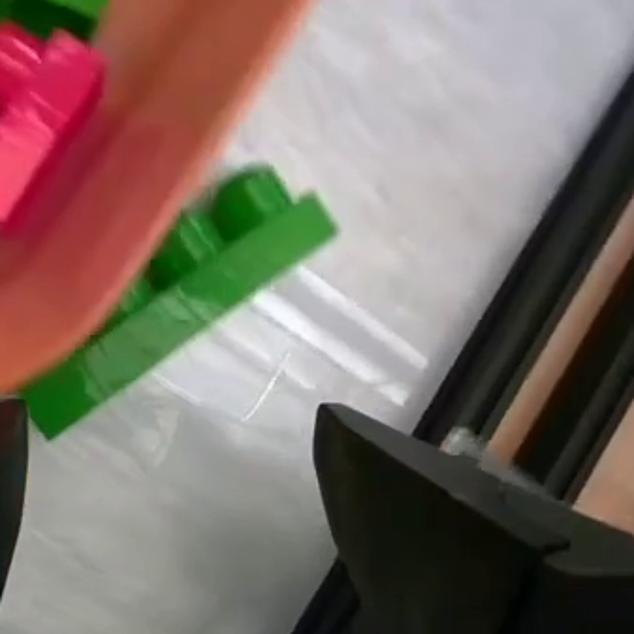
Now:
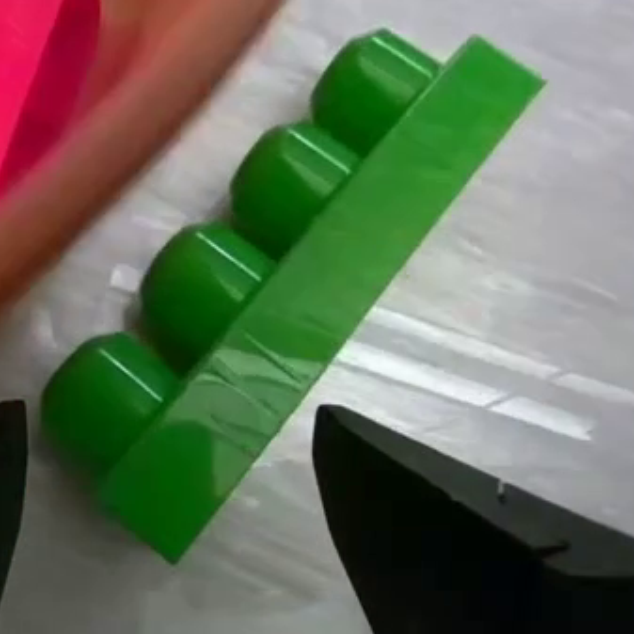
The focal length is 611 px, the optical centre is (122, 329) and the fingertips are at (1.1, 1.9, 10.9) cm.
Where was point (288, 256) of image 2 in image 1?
[164, 291]
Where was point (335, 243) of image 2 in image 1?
[200, 288]
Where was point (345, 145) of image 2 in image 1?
[219, 233]
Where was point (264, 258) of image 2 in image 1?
[150, 289]
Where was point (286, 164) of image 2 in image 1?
[180, 237]
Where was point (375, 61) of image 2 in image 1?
[255, 186]
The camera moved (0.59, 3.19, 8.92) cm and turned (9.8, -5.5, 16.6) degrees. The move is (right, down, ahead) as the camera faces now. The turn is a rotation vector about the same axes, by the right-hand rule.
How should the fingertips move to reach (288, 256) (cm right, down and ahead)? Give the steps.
Match in image 1: (164, 291)
Lens distortion: small
Corrected for the turn = (164, 291) rotated by (-9.8, 5.5, -16.6) degrees = (225, 375)
Disparity in y = 375 − 256 = 119 px
Pixels from centre = 375 − 329 = 46 px
Depth = (focal length × move down − pixels from centre × move ahead) / disparity = (611 × 3.19 − 46 × 8.92) / 119 = (1949.09 − 410.32) / 119 = 1538.77 / 119 = 12.9 cm
Right of the camera = (x − centre x) × depth / focal length = (288 − 122) × 12.9 / 611 = 3.5 cm
Down from the camera = (y − centre y) × depth / focal length = (256 − 329) × 12.9 / 611 = -1.5 cm
From the fingertips = (right, down, depth) − fingertips = (3.5, -1.5, 12.9) − (1.1, 1.9, 10.9) = (2.4, -3.4, 2.0) cm
Between the fingers? no
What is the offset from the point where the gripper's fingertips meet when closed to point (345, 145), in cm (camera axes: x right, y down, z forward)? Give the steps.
Match in image 1: (219, 233)
Lens distortion: small
Corrected for the turn = (219, 233) rotated by (-9.8, 5.5, -16.6) degrees = (261, 304)
Disparity in y = 304 − 145 = 159 px
Pixels from centre = 304 − 329 = -25 px
Depth = (focal length × move down − pixels from centre × move ahead) / disparity = (611 × 3.19 − (-25) × 8.92) / 159 = (1949.09 − (-223)) / 159 = 2172.09 / 159 = 13.7 cm
Right of the camera = (x − centre x) × depth / focal length = (345 − 122) × 13.7 / 611 = 5.0 cm
Down from the camera = (y − centre y) × depth / focal length = (145 − 329) × 13.7 / 611 = -4.1 cm
From the fingertips = (right, down, depth) − fingertips = (5.0, -4.1, 13.7) − (1.1, 1.9, 10.9) = (3.9, -6.0, 2.8) cm
Between the fingers? no
